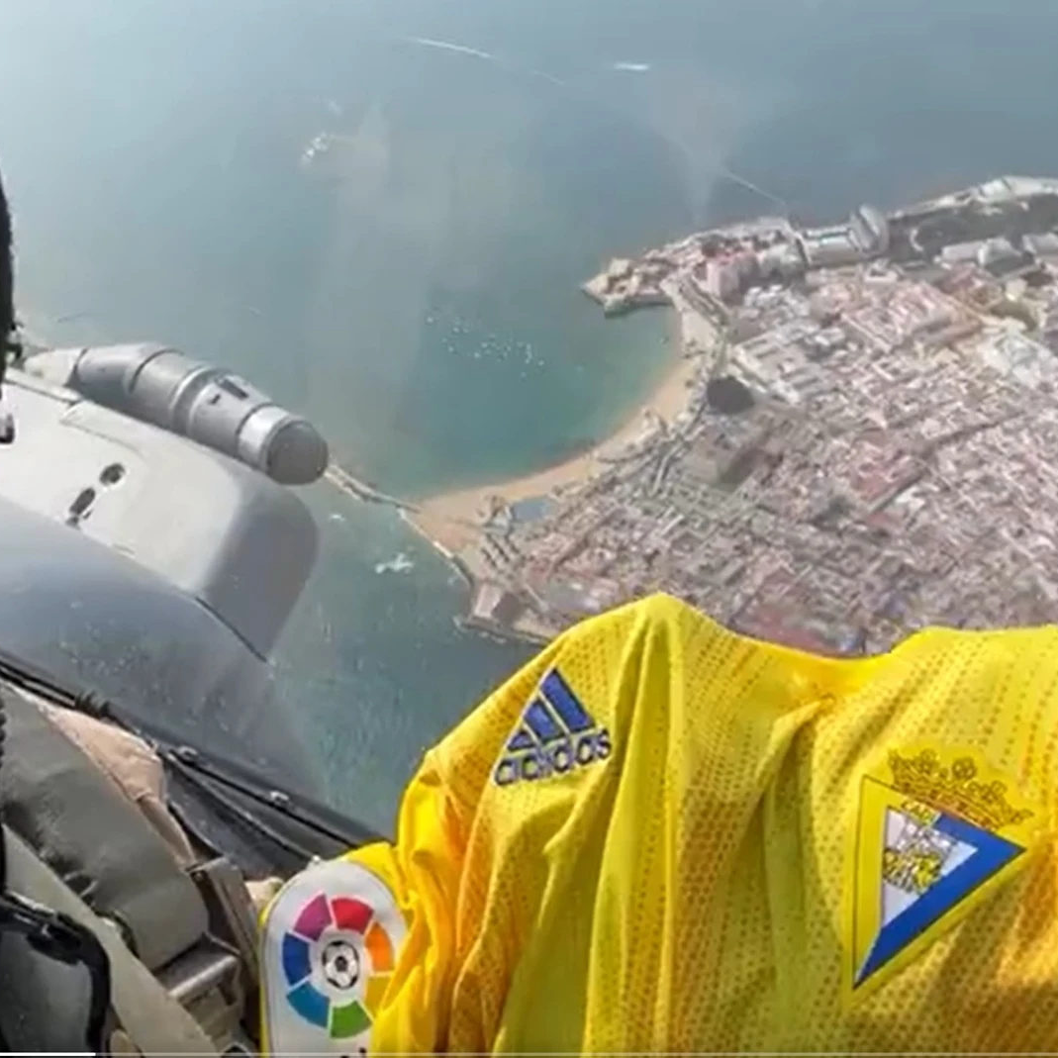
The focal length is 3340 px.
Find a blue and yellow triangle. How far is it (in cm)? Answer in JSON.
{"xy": [913, 878], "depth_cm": 119.1}
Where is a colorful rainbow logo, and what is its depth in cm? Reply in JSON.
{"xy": [336, 965], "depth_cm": 128.3}
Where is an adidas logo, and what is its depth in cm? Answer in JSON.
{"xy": [550, 737], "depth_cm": 127.1}
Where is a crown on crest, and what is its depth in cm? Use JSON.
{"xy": [955, 790], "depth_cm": 121.4}
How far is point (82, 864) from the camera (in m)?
1.664
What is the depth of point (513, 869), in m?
1.240
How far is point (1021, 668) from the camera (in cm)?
124.3
